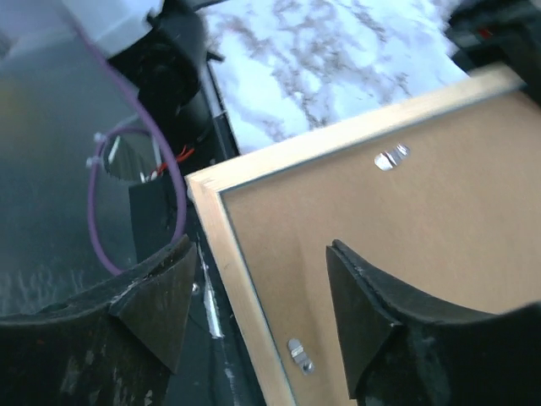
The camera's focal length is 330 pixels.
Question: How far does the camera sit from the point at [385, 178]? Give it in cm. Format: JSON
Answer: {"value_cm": 19.8}

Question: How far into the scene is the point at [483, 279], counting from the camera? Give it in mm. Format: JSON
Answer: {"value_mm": 193}

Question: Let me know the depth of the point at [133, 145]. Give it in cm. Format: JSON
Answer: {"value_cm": 39.5}

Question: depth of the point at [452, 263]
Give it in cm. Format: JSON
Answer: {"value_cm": 19.3}

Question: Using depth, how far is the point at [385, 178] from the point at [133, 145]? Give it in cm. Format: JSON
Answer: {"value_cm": 31.1}

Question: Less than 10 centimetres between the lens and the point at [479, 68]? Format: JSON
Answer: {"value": false}

